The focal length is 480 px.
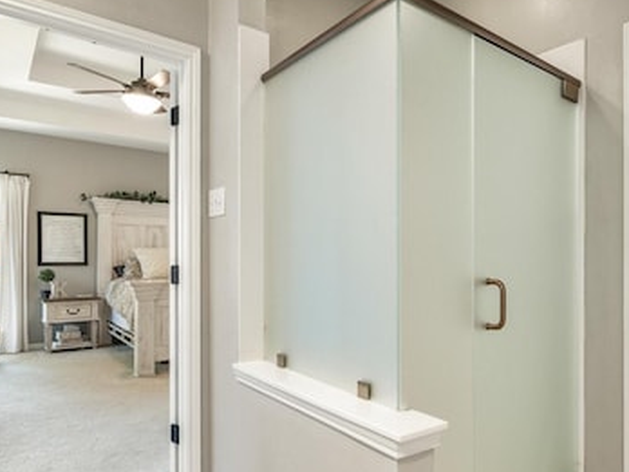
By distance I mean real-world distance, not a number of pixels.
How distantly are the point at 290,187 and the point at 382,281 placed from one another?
66 centimetres

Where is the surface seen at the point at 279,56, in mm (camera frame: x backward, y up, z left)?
(-2489, 876, 147)

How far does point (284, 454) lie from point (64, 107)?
588 cm

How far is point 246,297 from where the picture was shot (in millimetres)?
2018

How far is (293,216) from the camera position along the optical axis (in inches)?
73.4

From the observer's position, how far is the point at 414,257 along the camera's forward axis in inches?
54.2

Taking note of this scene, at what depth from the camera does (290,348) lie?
186 cm

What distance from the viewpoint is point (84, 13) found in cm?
211

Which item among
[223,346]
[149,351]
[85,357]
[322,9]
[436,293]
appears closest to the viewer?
[436,293]

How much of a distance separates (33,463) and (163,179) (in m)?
5.12

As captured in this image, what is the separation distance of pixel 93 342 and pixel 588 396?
6.29 metres

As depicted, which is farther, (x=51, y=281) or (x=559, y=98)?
(x=51, y=281)

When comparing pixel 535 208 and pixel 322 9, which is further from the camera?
pixel 322 9

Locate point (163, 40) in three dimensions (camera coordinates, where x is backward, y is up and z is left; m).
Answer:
(-2.26, 0.83, 0.62)

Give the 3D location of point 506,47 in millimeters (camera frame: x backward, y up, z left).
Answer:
(-1679, 672, -703)

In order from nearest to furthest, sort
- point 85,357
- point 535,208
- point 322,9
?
point 535,208, point 322,9, point 85,357

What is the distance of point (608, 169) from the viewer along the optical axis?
1874 millimetres

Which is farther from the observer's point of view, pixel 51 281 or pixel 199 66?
pixel 51 281

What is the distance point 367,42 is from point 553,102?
2.99 feet

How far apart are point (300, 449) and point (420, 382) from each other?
1.63ft

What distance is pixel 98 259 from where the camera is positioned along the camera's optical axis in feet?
23.0

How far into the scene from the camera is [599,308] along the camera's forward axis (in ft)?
6.15

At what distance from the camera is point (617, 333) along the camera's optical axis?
180cm
